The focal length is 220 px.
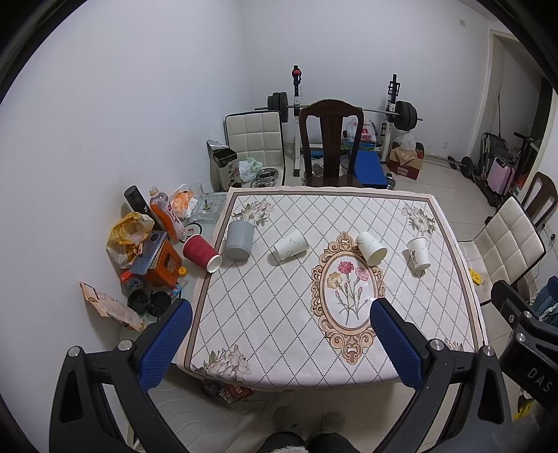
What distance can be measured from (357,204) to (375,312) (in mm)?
731

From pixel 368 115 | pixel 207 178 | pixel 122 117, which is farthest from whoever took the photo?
pixel 368 115

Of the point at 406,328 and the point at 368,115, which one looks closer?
the point at 406,328

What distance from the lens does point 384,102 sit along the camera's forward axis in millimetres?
1881

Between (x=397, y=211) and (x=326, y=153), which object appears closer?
(x=397, y=211)

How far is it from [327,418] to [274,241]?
99.5 centimetres

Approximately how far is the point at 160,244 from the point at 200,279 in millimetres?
164

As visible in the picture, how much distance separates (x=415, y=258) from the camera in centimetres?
56.4

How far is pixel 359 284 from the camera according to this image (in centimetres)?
57.4

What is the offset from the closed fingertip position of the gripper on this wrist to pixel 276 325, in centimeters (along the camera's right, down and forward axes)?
(-0.9, 19.6, 38.9)

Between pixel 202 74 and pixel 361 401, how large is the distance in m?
2.074

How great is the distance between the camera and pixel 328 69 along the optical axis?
1.700m

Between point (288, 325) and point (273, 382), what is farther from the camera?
point (288, 325)

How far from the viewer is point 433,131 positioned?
2009mm

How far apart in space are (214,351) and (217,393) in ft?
1.107

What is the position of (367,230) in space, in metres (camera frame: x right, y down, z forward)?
(0.297, -0.019, 0.694)

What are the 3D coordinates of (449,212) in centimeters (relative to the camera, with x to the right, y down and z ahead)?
(173.5, -24.8, 169.1)

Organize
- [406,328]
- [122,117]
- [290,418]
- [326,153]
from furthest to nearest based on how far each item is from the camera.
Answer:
1. [326,153]
2. [290,418]
3. [122,117]
4. [406,328]

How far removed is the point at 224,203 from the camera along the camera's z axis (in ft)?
2.744

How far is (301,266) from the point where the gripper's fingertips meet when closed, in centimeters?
50.7

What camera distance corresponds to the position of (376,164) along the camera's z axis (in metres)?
1.811

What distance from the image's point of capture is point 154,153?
0.711 meters

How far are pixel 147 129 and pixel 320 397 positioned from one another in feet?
4.942

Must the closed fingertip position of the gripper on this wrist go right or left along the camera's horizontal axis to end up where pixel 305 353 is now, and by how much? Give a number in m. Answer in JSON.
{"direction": "right", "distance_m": 0.061}

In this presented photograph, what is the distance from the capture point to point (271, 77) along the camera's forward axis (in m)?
1.826

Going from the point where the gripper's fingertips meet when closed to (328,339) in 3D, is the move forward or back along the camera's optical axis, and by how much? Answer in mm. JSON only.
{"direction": "forward", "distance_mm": 353}

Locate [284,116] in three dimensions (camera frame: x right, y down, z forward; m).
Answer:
(0.042, -1.165, 1.846)
